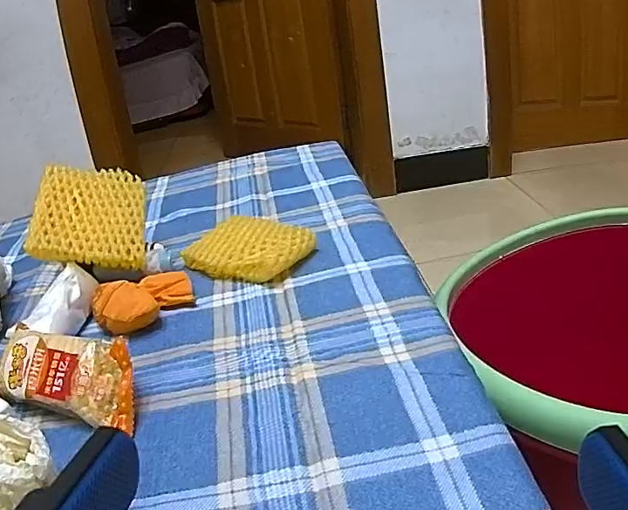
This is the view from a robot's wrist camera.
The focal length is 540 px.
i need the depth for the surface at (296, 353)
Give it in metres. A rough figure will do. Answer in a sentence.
Looking through the camera, the surface at (296, 353) is about 0.3 meters away.
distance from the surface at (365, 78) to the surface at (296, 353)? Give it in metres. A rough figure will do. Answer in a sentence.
As the crow flies, the surface at (365, 78) to the surface at (296, 353) is 1.5 meters.
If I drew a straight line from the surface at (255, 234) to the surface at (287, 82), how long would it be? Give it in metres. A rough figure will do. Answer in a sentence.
The 3D distance between the surface at (255, 234) and the surface at (287, 82) comes to 1.8 meters.
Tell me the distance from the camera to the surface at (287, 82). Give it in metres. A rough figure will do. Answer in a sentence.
The surface at (287, 82) lies at roughly 2.0 meters from the camera.
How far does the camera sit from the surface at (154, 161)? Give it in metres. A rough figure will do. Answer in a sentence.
Seen from the camera, the surface at (154, 161) lies at a depth of 2.7 meters.
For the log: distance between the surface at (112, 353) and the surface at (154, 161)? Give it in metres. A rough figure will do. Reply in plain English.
Straight-line distance, the surface at (112, 353) to the surface at (154, 161): 2.6 meters.
